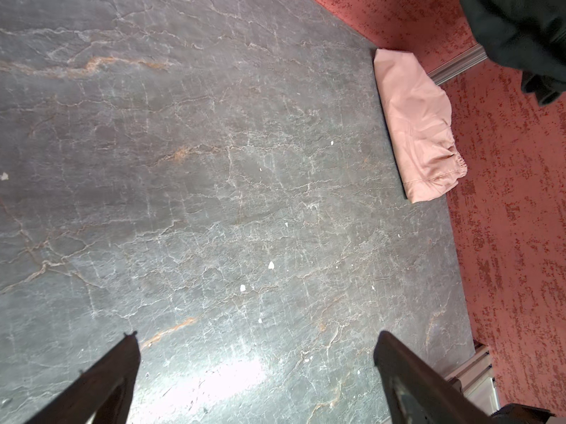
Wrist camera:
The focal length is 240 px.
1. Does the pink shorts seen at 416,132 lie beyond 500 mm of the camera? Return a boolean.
true
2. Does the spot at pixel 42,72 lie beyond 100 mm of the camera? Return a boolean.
true
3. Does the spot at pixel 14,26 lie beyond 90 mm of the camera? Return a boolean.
true
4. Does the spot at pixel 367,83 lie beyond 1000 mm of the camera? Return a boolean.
false
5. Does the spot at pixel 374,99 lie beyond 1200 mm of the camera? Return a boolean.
false
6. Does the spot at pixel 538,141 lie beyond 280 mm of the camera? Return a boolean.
true
